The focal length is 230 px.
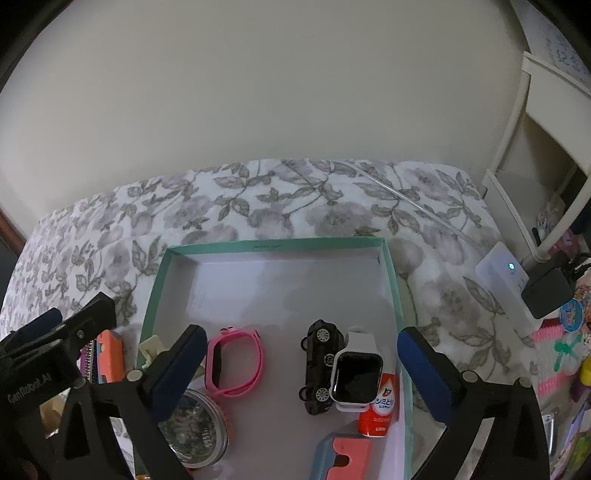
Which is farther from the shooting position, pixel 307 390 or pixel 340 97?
pixel 340 97

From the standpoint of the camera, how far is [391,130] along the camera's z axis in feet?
1.02

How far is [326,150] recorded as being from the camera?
13.74 inches

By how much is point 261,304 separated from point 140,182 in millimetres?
371

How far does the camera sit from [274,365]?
0.566ft

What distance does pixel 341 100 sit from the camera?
28.7 cm

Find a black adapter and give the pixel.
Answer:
[547, 291]

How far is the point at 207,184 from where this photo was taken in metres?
0.33

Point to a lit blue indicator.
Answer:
(511, 266)

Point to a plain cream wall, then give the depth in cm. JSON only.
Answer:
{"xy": [258, 89], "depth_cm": 28.2}

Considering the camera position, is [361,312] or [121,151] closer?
[361,312]

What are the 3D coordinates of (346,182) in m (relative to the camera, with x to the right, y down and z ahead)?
(0.069, -0.080, 0.306)

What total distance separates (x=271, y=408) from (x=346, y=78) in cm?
39.3

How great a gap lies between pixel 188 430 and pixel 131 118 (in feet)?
1.52

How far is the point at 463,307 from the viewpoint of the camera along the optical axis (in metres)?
0.19

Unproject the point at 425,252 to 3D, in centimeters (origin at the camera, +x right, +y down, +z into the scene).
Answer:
(14.5, 1.2, 22.9)

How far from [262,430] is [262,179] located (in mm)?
304

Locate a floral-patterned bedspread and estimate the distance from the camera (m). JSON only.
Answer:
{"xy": [333, 205], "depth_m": 0.281}

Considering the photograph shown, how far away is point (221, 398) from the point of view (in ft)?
0.51

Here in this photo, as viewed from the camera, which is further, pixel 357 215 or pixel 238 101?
pixel 238 101

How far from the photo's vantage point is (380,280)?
21.2 cm
